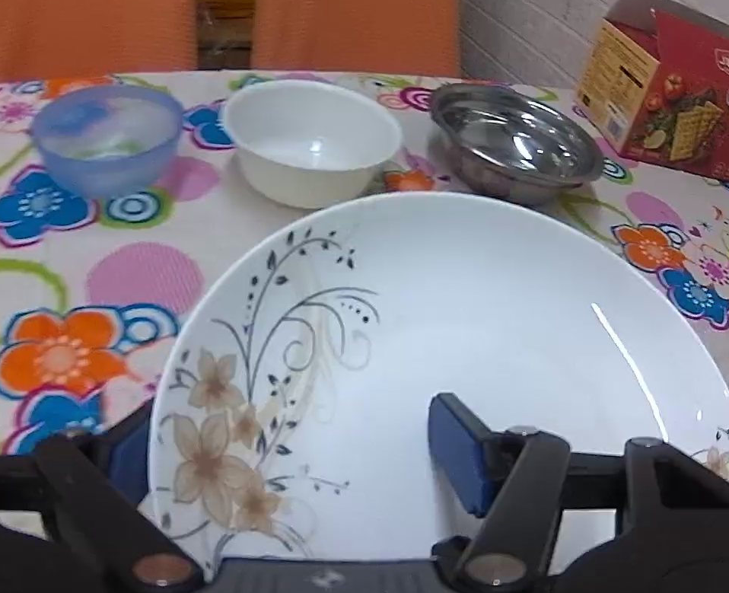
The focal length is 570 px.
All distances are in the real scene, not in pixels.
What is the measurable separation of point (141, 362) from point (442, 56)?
88.4 centimetres

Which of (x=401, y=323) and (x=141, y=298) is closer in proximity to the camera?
(x=401, y=323)

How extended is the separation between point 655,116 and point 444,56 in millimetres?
556

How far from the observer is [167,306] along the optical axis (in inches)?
11.06

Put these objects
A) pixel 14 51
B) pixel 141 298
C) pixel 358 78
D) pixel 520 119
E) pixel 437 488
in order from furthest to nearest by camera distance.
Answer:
pixel 14 51 > pixel 358 78 > pixel 520 119 > pixel 141 298 > pixel 437 488

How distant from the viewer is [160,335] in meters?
0.268

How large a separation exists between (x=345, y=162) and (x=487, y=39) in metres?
0.868

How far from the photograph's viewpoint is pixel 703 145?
0.521m

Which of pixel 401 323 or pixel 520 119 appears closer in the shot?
pixel 401 323

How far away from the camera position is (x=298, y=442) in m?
0.151

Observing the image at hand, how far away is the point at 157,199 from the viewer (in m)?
0.338

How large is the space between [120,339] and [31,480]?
0.188 meters

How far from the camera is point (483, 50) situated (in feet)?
3.638

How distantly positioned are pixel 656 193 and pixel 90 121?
1.622 feet

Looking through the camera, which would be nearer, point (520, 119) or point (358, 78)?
point (520, 119)

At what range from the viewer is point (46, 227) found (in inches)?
11.79

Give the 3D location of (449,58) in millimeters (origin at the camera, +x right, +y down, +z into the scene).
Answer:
(160, -432, 967)

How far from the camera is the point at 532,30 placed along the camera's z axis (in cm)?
95.7

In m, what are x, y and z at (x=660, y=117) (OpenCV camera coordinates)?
(0.300, -0.175, 0.494)

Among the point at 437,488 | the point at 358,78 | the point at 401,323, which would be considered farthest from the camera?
the point at 358,78

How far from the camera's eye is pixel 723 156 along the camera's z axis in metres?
0.534

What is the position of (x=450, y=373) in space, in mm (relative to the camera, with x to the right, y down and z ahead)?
(26, 23, 169)

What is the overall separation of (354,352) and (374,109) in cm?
25.8
